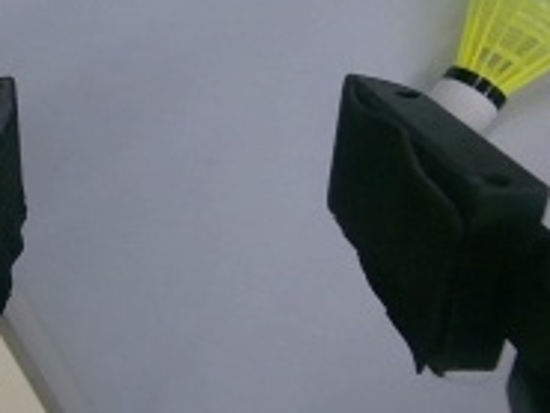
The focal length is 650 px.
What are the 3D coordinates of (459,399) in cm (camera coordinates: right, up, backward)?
(7.1, -7.7, -29.0)

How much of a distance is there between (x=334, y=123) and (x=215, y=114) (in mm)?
52

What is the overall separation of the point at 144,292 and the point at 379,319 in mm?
97

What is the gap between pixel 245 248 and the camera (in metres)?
0.269

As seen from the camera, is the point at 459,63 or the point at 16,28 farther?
the point at 459,63

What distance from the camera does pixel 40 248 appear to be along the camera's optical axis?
0.243 metres

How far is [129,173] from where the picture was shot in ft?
0.845

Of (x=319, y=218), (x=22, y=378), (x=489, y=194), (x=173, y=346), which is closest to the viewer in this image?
(x=489, y=194)

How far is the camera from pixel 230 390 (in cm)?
26.1

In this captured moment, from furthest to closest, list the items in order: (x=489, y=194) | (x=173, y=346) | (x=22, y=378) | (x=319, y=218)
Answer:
(x=319, y=218) > (x=173, y=346) > (x=22, y=378) > (x=489, y=194)

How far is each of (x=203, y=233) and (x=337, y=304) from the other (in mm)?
62

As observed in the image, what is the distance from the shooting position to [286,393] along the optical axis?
0.879ft

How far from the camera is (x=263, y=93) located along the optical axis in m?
0.279

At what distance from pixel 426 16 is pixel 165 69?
0.123 m

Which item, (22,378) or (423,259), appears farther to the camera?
(22,378)

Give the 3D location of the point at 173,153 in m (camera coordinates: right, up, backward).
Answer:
(-0.042, 0.022, -0.264)

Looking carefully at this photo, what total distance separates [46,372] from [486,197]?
0.203m

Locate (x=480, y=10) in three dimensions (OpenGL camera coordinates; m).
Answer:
(0.082, 0.081, -0.281)

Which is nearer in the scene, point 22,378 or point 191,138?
point 22,378

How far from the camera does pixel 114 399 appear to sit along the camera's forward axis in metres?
0.247

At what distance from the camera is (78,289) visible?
9.71 inches

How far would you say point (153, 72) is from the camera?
0.265 m

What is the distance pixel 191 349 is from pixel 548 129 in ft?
0.615
